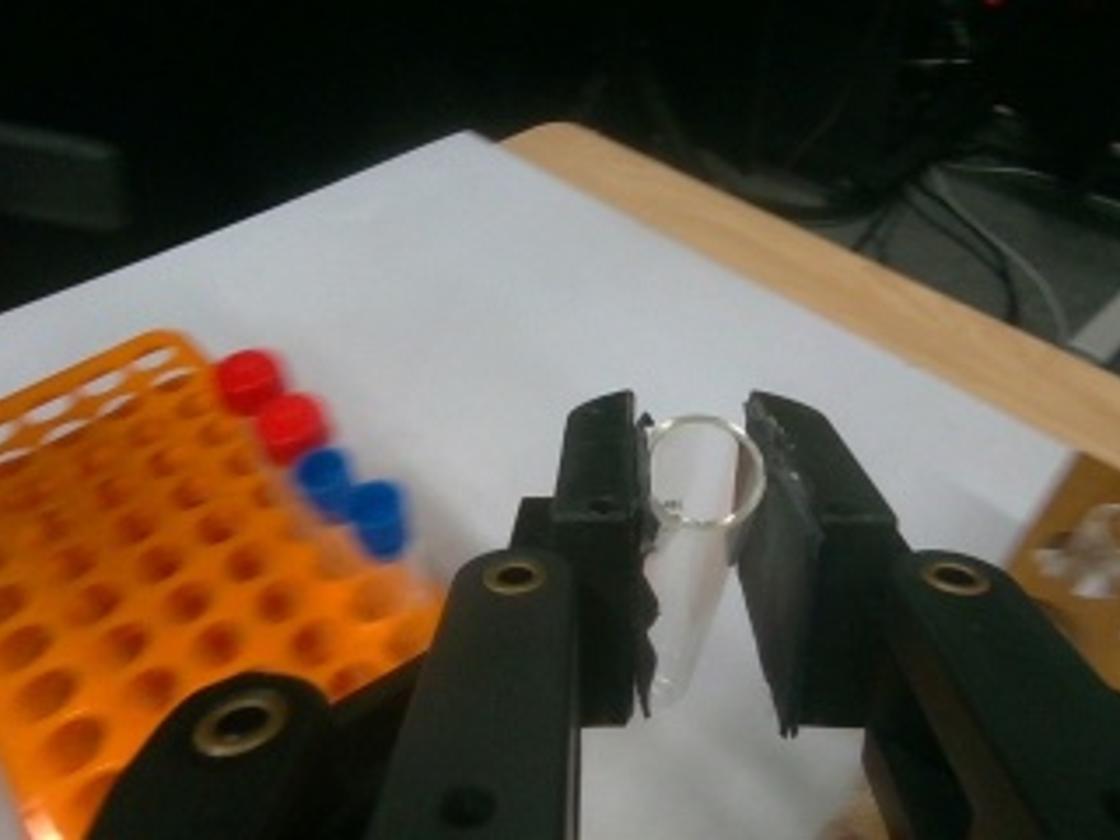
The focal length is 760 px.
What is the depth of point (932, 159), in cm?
180.0
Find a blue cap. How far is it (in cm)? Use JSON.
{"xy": [376, 498], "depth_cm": 19.8}
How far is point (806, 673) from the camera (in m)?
0.079
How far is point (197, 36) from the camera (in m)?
0.932
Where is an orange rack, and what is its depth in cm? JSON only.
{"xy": [134, 572], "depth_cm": 26.1}
